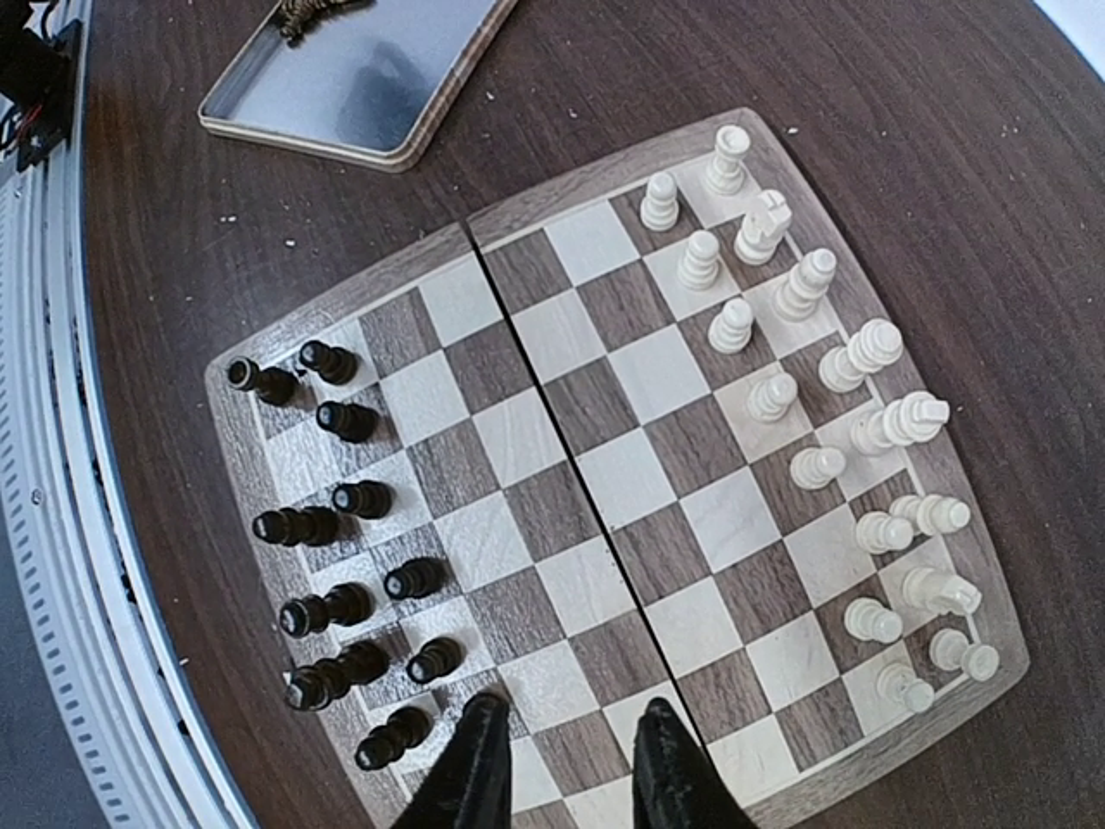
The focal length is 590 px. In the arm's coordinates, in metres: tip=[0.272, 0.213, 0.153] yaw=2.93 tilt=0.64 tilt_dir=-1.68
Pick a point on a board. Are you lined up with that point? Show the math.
Board: pixel (584, 418)
Where the gripper would land if it went straight down: (596, 626)
Error right in the picture ≈ -0.002 m
Error up in the picture ≈ 0.077 m
Picture right, in the arm's axes = (cos(yaw), sin(yaw)) = (cos(2.93), sin(2.93)) = (-0.978, 0.210)
Picture up, in the arm's axes = (-sin(yaw), cos(yaw)) = (-0.210, -0.978)
Move = error right × picture right + error up × picture up = -0.002 × (-0.978, 0.210) + 0.077 × (-0.210, -0.978) = (-0.014, -0.076) m
Goal = tip + move = (0.272, 0.213) + (-0.014, -0.076) = (0.258, 0.137) m
Distance to move = √((-0.014)² + (-0.076)²) = 0.077 m
Lined up (within 0.02 m)? 0.077 ≥ 0.02, so no
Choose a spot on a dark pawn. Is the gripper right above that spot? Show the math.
Dark pawn: pixel (347, 605)
Where the gripper would land if it went straight down: (596, 626)
Error right in the picture ≈ -0.092 m
Error up in the picture ≈ 0.007 m
Picture right, in the arm's axes = (cos(yaw), sin(yaw)) = (cos(2.93), sin(2.93)) = (-0.978, 0.210)
Picture up, in the arm's axes = (-sin(yaw), cos(yaw)) = (-0.210, -0.978)
Move = error right × picture right + error up × picture up = -0.092 × (-0.978, 0.210) + 0.007 × (-0.210, -0.978) = (0.089, -0.026) m
Goal = tip + move = (0.272, 0.213) + (0.089, -0.026) = (0.361, 0.187) m
Distance to move = √(0.089² + (-0.026)²) = 0.093 m
Lined up (within 0.02 m)? 0.093 ≥ 0.02, so no
